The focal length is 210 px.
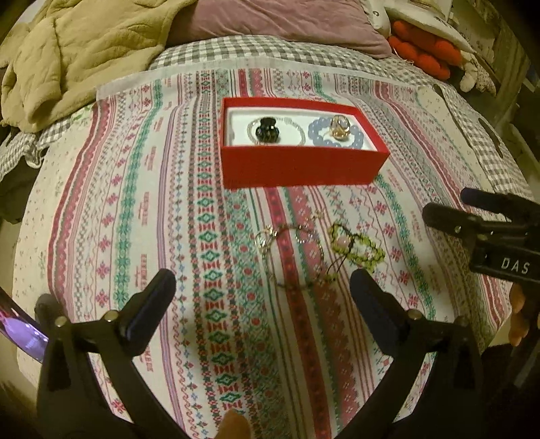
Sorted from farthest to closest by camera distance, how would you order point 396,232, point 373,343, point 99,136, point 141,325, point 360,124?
point 99,136
point 360,124
point 396,232
point 373,343
point 141,325

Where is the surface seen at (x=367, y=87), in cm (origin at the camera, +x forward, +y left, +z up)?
(36.1, -23.7, 28.1)

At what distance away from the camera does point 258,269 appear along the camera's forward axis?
0.17 m

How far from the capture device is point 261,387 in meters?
0.12

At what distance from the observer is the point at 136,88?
11.34 inches

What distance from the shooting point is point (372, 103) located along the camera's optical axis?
32.9 centimetres

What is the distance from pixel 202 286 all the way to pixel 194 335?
42 mm

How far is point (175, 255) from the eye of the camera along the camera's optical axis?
0.571 feet

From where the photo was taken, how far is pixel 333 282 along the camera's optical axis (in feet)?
0.57

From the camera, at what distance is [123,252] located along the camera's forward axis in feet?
0.56

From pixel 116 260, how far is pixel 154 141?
16.0 cm

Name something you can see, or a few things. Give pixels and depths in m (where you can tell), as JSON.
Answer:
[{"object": "green bracelet", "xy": [357, 248]}, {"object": "red box", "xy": [300, 165], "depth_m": 0.195}]

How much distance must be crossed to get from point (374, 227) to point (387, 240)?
2.2 cm

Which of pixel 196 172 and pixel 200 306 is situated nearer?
pixel 200 306

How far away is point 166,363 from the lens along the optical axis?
122 millimetres

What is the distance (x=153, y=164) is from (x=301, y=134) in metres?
0.18

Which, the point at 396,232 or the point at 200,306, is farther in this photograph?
the point at 396,232

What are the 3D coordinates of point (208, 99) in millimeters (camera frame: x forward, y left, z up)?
(307, 90, 192)
